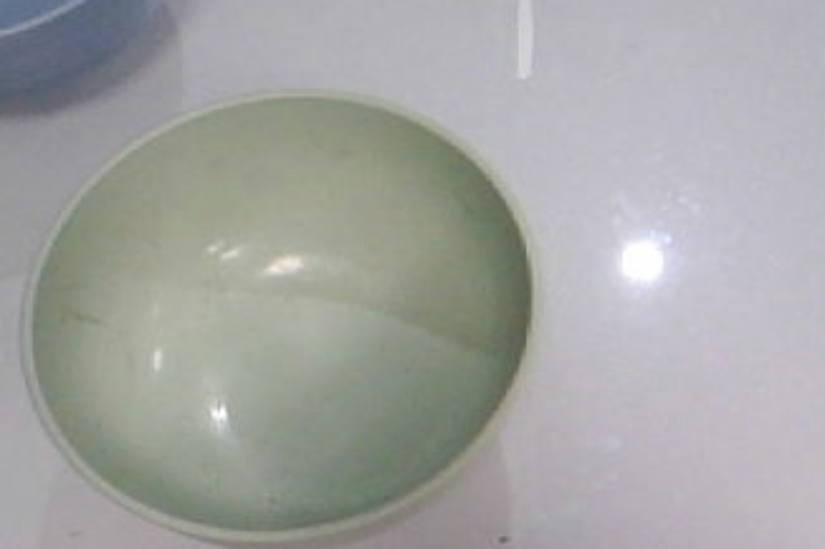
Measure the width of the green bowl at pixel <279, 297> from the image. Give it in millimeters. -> 127 mm or so.
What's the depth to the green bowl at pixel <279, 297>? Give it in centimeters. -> 37.1 cm.
